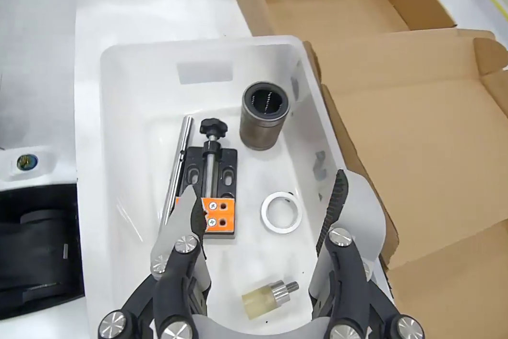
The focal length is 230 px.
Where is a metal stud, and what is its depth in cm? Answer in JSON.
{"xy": [266, 299], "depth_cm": 23.6}
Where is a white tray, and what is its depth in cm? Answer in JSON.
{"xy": [120, 94], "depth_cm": 23.5}
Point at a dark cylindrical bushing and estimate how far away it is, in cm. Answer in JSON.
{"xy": [262, 116], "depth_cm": 23.9}
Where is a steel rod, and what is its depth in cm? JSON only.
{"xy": [176, 165], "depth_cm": 27.9}
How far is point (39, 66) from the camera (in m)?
1.048
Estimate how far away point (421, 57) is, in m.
0.316
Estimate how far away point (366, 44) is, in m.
0.294
